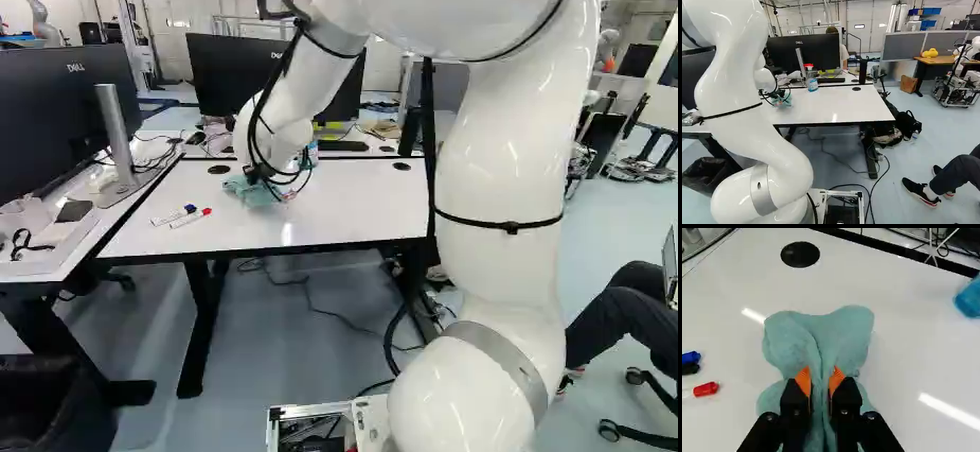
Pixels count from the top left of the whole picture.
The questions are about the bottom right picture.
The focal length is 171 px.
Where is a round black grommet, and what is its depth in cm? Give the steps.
Pixel: (799, 254)
Edges: (780, 254), (820, 254)
Size in pixels = 820 - 780 = 40 px
True size: about 9.0 cm
Distance from the camera = focal length * true size / size in pixels = 171 * 9.0 / 40 = 38.5 cm
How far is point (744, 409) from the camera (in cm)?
24.2
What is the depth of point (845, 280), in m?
0.355
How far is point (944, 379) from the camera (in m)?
0.263
